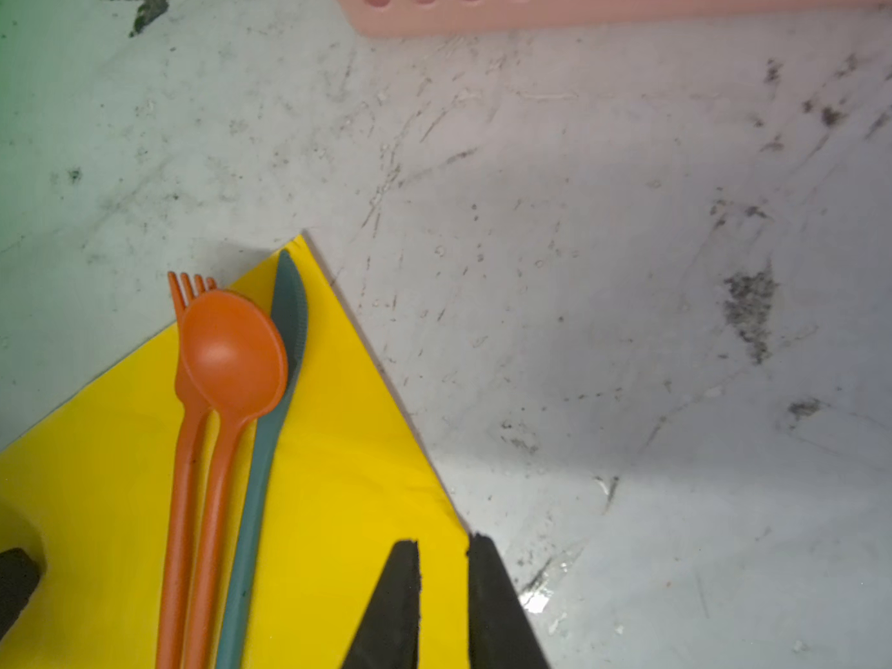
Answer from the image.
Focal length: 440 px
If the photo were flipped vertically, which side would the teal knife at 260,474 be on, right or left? Left
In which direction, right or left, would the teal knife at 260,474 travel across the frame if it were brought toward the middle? Right
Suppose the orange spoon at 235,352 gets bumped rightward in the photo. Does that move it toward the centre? Yes
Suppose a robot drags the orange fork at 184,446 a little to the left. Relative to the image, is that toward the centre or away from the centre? Away from the centre
